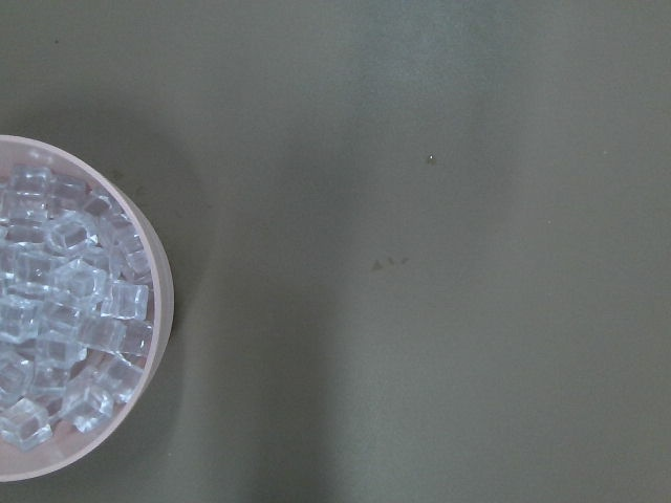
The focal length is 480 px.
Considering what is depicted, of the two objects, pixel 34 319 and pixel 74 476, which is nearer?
pixel 34 319

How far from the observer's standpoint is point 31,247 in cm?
31.1

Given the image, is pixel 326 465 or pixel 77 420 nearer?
pixel 77 420

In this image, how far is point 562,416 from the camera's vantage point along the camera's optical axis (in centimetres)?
35.3

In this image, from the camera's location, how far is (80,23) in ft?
1.228

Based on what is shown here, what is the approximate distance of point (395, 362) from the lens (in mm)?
359

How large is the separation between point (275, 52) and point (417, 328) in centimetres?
23.3

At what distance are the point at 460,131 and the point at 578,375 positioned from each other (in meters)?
0.198

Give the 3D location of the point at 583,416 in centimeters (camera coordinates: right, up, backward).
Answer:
(18.0, -12.2, -35.3)

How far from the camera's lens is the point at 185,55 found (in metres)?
0.370

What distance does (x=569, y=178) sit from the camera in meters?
0.355

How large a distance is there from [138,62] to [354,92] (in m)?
0.168

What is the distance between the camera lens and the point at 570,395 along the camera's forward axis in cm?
35.3

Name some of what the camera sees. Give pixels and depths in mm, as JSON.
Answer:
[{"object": "ice", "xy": [63, 314], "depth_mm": 305}]

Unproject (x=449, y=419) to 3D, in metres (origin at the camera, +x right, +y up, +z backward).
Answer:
(0.083, -0.125, -0.357)

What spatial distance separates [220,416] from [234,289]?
9.6 centimetres

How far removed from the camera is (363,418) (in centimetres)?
36.0
